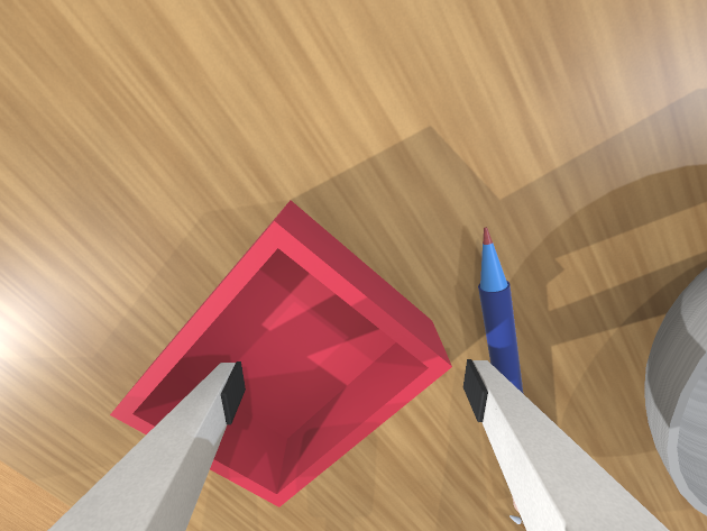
1. depth of the spot at (641,226)
A rough figure will do.
124 millimetres
2. depth of the pen at (498,316)
A rough figure will do.
124 millimetres
3. depth of the spot at (83,219)
A rough figure will do.
119 millimetres
4. depth of the spot at (571,188)
A rough figure will do.
118 millimetres
